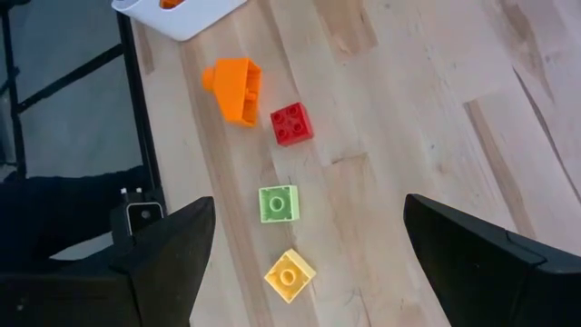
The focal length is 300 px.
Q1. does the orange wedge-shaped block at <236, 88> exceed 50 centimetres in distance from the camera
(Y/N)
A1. N

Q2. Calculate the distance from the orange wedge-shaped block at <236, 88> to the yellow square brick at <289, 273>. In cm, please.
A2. 17.9 centimetres

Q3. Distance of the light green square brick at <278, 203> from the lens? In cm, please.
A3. 27.2 centimetres

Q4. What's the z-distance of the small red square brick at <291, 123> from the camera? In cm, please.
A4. 27.7 centimetres

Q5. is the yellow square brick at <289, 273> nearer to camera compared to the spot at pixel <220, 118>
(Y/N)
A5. Y

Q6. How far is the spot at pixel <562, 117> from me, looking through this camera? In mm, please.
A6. 222 millimetres

